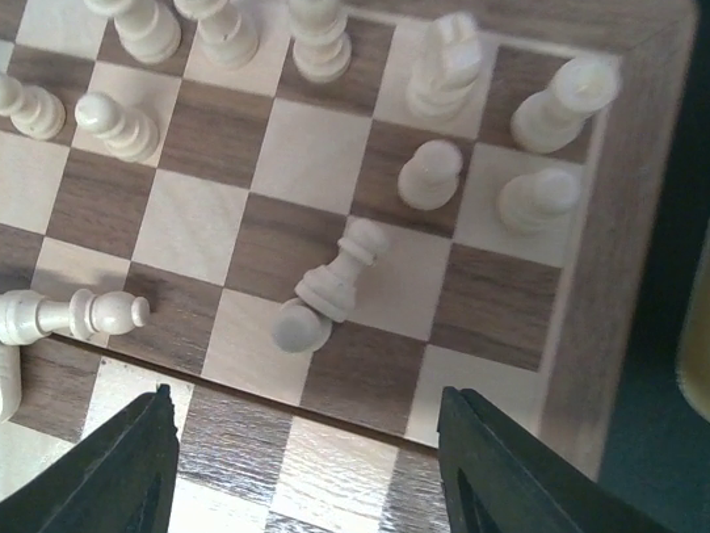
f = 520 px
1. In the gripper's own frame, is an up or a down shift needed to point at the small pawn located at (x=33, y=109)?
up
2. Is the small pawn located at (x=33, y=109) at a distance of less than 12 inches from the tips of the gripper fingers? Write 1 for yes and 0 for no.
1
